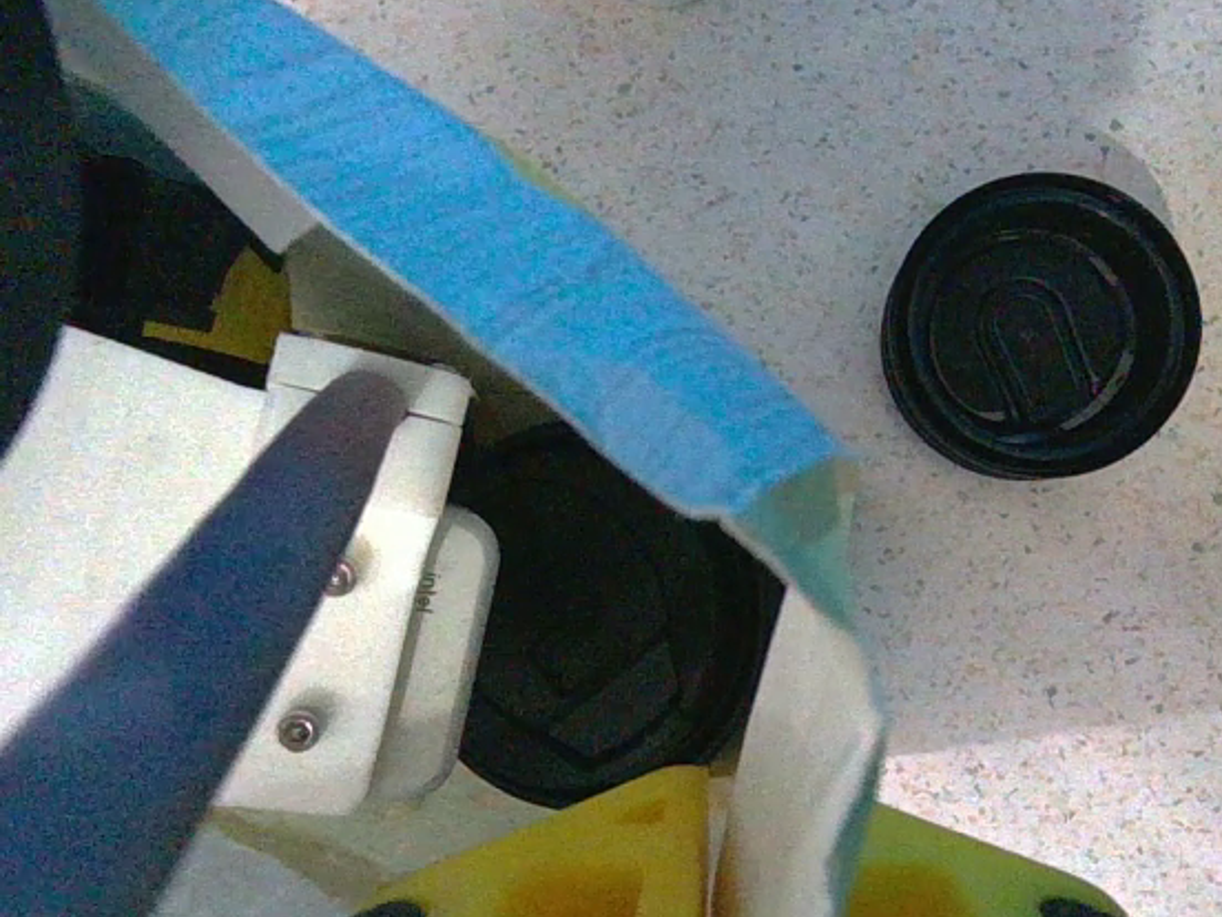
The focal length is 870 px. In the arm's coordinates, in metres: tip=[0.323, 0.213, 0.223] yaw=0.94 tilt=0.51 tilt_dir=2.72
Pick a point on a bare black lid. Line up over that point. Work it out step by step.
Bare black lid: pixel (1043, 324)
Spot straight below the gripper: (772, 668)
Gap right in the image: about 0.081 m
Gap up in the image: about 0.091 m
Image right, in the arm's axes = (cos(yaw), sin(yaw)) = (cos(0.94), sin(0.94)) = (0.590, 0.808)
Image up, in the arm's axes = (-sin(yaw), cos(yaw)) = (-0.808, 0.590)
Move = gap right * image right + gap up * image up = 0.081 * (0.590, 0.808) + 0.091 * (-0.808, 0.590) = (-0.026, 0.119) m
Goal = tip + move = (0.323, 0.213) + (-0.026, 0.119) = (0.297, 0.332) m
Length of the move = sqrt((-0.026)^2 + 0.119^2) = 0.122 m
Already lined up (within 0.02 m)? 0.122 >= 0.02, so no
